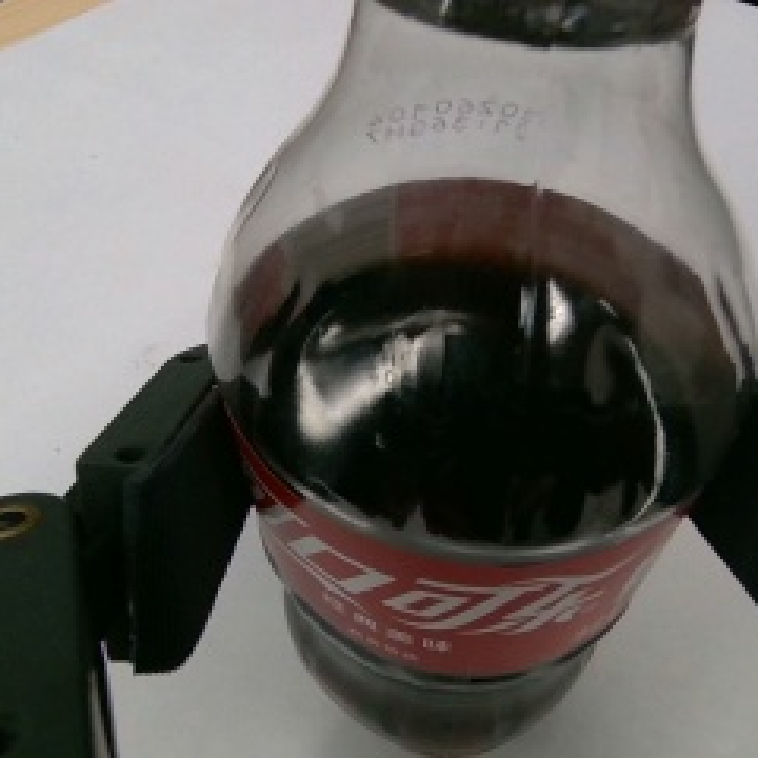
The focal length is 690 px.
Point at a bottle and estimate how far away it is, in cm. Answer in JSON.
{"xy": [484, 333], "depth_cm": 7.0}
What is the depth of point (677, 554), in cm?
19.2
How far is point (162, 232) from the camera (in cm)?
26.8
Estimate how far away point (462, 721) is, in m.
0.106
